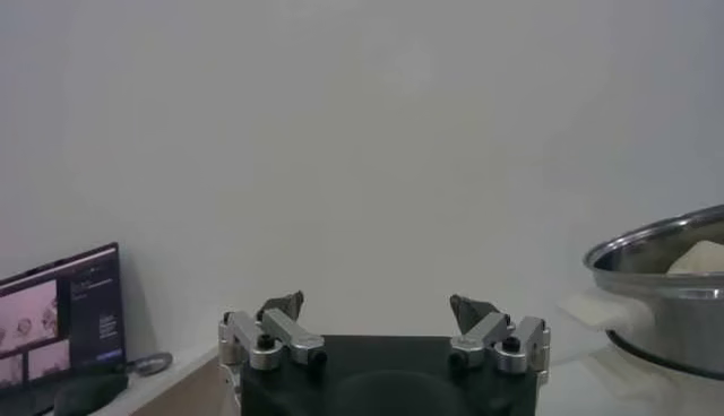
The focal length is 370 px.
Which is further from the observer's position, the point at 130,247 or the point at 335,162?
the point at 130,247

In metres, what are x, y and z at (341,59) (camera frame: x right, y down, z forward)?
(-0.042, -0.306, 0.737)

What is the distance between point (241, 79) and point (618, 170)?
2.419 ft

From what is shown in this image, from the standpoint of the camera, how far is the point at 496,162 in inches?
26.75

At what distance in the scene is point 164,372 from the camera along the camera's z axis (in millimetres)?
608

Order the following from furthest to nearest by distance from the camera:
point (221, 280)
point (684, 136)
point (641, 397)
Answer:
1. point (221, 280)
2. point (684, 136)
3. point (641, 397)

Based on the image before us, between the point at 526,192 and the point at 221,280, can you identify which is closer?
the point at 526,192

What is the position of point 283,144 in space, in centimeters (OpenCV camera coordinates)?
(-16.0, -14.2, 75.6)

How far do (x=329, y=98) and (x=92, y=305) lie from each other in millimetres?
665

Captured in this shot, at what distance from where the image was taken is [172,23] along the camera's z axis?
2.658 ft

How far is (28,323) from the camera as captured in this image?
0.804 meters

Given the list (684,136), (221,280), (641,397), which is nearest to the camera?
(641,397)

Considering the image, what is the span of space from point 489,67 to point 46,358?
106.5 centimetres

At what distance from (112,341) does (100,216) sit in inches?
11.02

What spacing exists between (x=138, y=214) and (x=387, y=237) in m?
0.552

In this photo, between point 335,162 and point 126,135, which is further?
point 126,135

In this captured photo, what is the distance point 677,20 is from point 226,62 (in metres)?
0.831

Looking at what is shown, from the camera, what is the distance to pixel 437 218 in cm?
69.9

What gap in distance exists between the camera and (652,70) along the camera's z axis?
63.0cm

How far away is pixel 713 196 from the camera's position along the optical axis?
60.9 cm

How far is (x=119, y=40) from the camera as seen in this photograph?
83.4 centimetres

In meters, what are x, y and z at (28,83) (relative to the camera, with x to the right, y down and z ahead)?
(-0.788, -0.310, 0.875)

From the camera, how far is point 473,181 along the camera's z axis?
68.7 cm
